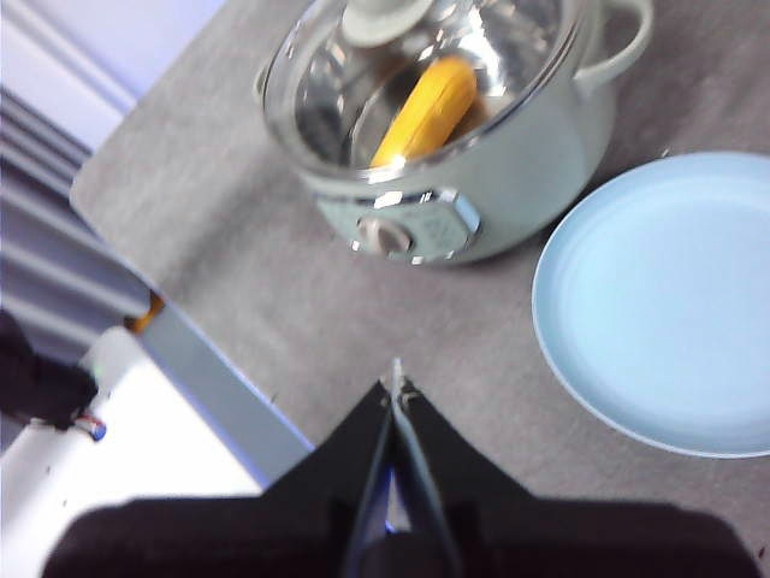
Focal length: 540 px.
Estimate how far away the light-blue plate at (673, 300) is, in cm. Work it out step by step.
True size ≈ 19.2 cm
Edge pixels: (650, 163), (650, 444)
Size in the image = 444 − 163 = 281 px
Distance = focal length × true size ÷ size in the image = 540 × 19.2 ÷ 281 = 36.9 cm
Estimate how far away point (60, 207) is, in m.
1.43
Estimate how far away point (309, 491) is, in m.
0.08
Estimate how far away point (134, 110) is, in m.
0.81
